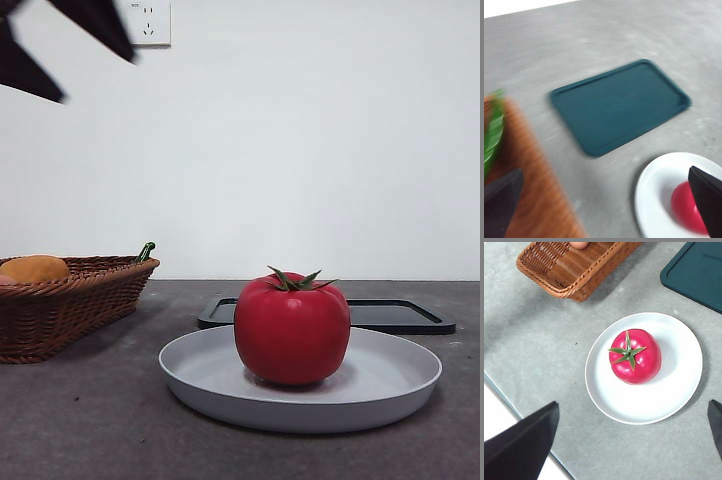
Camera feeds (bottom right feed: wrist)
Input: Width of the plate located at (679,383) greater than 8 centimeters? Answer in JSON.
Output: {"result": true}
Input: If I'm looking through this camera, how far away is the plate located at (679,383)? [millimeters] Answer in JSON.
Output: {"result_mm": 364}
